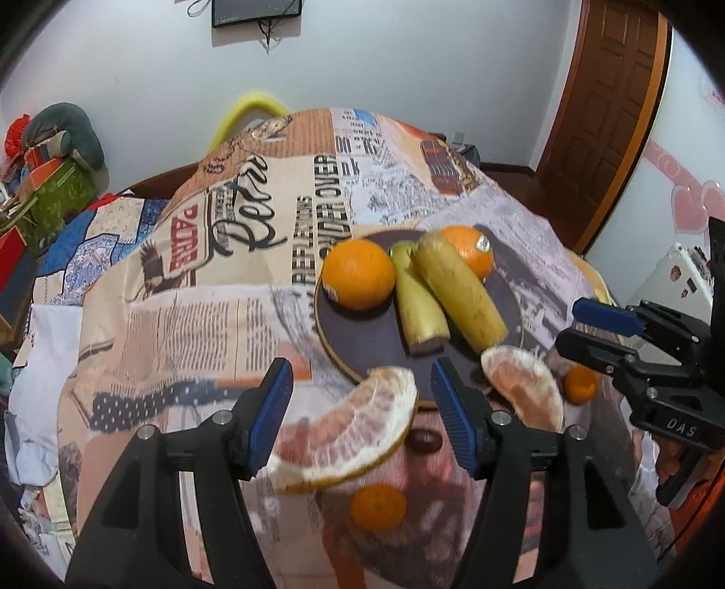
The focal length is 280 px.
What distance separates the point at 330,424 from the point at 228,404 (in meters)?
0.078

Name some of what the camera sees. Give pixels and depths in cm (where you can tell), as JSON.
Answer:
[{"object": "dark round plate", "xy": [326, 345], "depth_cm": 20.9}, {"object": "newspaper-print cloth", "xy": [254, 290], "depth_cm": 24.2}, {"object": "wooden door", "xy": [607, 113]}, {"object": "dark grape", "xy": [426, 442], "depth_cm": 16.9}]

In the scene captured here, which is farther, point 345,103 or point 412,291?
point 345,103

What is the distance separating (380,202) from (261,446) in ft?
1.239

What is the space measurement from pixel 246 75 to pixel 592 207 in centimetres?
230.7

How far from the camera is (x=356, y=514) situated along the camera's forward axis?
124 millimetres

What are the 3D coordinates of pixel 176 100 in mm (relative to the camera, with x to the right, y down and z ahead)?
(-890, -910, 855)

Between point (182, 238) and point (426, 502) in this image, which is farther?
point (182, 238)

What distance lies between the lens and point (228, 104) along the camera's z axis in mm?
1000

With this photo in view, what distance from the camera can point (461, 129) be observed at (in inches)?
60.38

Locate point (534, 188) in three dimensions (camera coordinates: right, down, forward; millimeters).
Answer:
(1382, -841, 1840)

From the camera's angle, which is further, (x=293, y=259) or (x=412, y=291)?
(x=293, y=259)

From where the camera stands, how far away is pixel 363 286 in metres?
0.219

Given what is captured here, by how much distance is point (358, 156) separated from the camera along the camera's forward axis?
19.29 inches

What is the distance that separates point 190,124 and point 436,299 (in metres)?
1.448

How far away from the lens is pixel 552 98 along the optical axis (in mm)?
1382

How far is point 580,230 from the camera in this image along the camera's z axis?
1.545 metres

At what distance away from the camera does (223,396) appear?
0.178 metres
